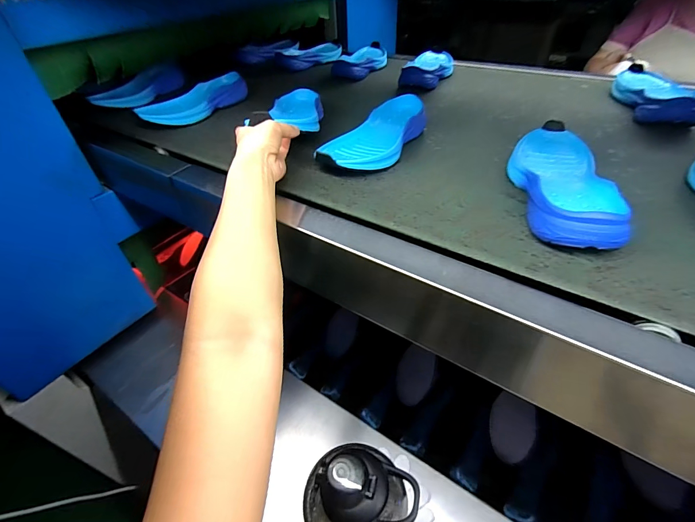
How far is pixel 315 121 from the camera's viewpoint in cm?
52.1

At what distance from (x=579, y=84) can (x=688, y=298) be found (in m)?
0.654

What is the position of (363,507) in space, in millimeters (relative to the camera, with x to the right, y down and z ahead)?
(16, 256, 351)

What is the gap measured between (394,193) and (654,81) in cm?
63.6

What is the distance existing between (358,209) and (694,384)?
31.0 cm

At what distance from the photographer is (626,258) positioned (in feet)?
1.042

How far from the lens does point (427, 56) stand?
0.870 metres

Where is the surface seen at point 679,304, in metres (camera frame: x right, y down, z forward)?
(0.268, 0.035, 0.273)

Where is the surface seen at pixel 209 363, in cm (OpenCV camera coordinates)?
(-9.0, 6.7, 22.1)

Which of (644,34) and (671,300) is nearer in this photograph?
(671,300)

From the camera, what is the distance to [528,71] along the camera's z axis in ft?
2.692

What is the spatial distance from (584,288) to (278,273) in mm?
267

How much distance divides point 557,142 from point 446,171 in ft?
0.523

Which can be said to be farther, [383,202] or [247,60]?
[247,60]

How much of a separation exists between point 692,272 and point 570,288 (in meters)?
0.116

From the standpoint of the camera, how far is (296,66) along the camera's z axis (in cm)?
90.0

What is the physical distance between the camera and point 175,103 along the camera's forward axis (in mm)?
655

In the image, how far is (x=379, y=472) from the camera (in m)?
0.375

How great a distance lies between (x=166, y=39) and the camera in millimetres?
737

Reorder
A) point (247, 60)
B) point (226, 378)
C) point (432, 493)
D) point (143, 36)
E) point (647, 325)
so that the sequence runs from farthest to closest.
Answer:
1. point (247, 60)
2. point (143, 36)
3. point (432, 493)
4. point (647, 325)
5. point (226, 378)

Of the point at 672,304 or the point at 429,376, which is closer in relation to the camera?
the point at 672,304

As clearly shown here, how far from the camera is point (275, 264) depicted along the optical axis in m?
0.308

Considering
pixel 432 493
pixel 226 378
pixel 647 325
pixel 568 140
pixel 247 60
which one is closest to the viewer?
pixel 226 378
